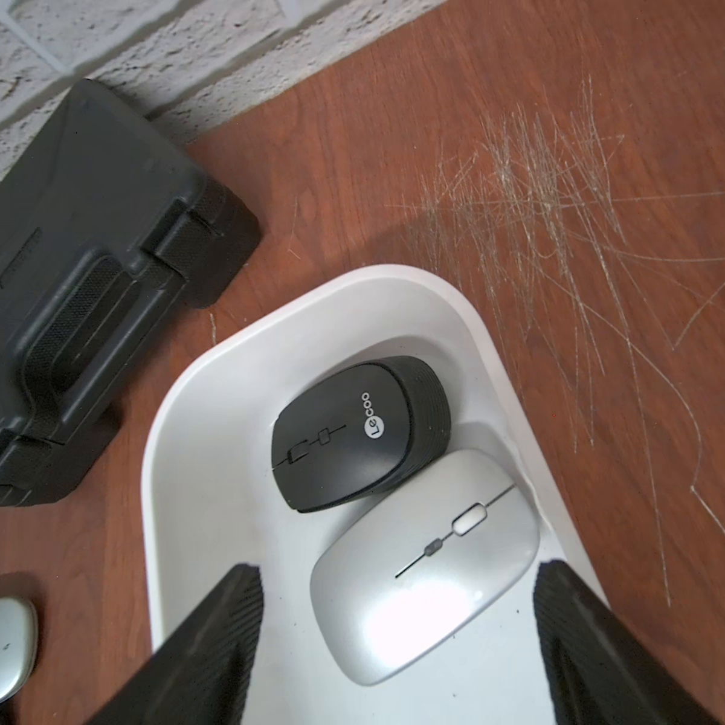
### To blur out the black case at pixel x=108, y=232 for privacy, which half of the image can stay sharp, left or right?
Right

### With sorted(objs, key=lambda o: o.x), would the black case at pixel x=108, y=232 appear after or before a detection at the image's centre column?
Before

